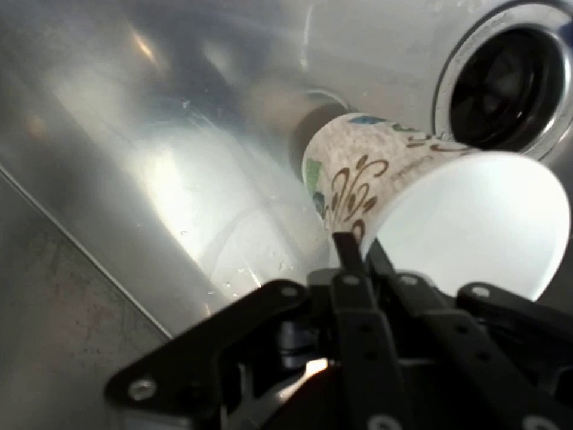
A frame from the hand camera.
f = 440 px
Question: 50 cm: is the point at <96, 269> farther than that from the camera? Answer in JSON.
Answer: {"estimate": false}

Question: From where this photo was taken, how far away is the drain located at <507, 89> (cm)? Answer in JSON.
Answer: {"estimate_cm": 30.6}

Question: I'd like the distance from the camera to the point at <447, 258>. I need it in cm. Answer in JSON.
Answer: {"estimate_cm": 21.3}

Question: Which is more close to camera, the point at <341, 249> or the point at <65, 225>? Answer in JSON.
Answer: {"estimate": "point at <341, 249>"}

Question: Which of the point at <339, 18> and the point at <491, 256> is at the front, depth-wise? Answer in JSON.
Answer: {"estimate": "point at <491, 256>"}

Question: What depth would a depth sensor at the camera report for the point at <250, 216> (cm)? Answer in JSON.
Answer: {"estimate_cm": 27.8}

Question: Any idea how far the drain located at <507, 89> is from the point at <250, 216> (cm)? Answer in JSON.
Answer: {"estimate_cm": 19.7}

